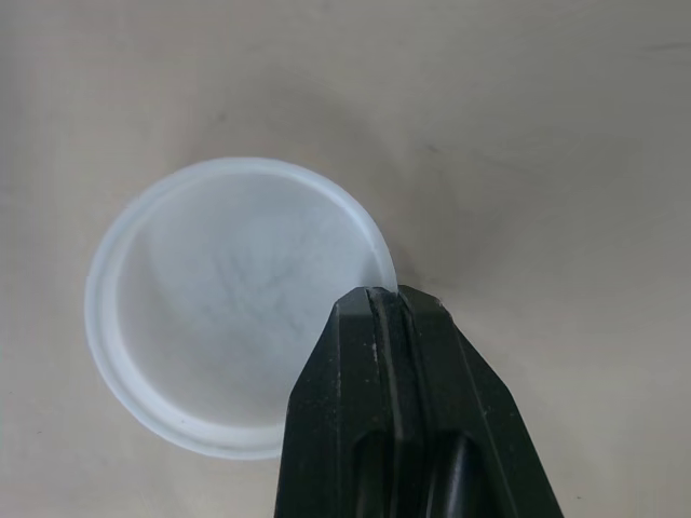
Query: Tell me the distance from the viewpoint to the point at [270, 247]. In inches, please.
Result: From the lens, the point at [270, 247] is about 3.9 inches away.
Query: Tell me the distance from the viewpoint to the point at [356, 328]. In inches, please.
Result: From the lens, the point at [356, 328] is about 3.0 inches away.
Query: Tell me the distance from the viewpoint to the point at [43, 387]. In inches, please.
Result: From the lens, the point at [43, 387] is about 4.0 inches away.
Query: Tell me the distance from the viewpoint to the point at [241, 266]. In inches, please.
Result: From the lens, the point at [241, 266] is about 4.0 inches away.
Query: Tell me the distance from the viewpoint to the point at [522, 230]. In inches, please.
Result: From the lens, the point at [522, 230] is about 3.8 inches away.
